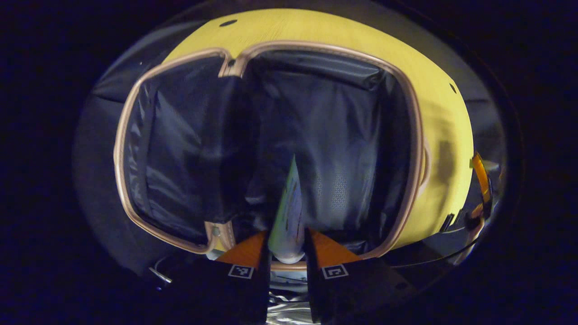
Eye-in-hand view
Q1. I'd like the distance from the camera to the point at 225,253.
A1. 8.0 cm

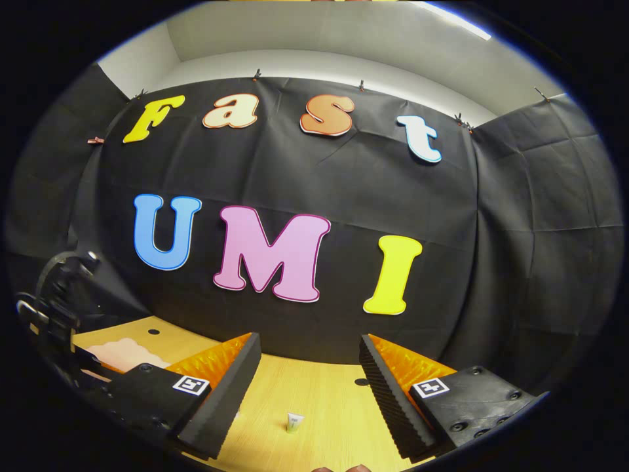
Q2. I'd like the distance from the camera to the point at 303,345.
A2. 67.6 cm

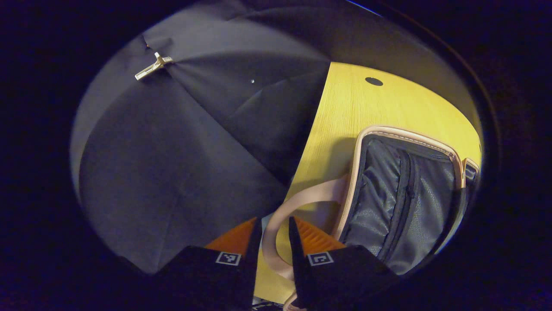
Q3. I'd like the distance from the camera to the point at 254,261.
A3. 6.8 cm

